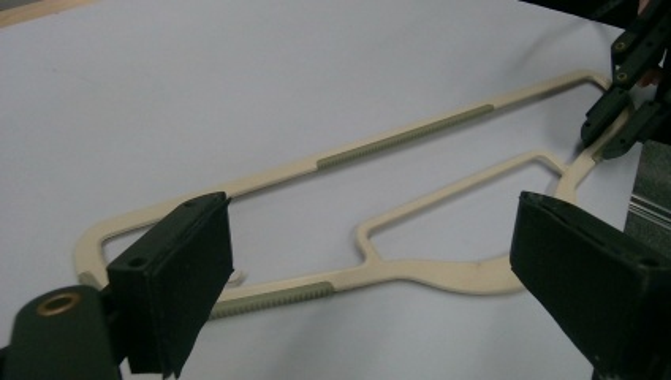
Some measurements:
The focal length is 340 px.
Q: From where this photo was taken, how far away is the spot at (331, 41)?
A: 33.2 centimetres.
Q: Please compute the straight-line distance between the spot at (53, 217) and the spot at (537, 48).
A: Close to 42.5 centimetres.
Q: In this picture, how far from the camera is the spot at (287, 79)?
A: 28.5 centimetres, roughly.
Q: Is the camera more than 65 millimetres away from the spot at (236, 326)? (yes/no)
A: Yes.
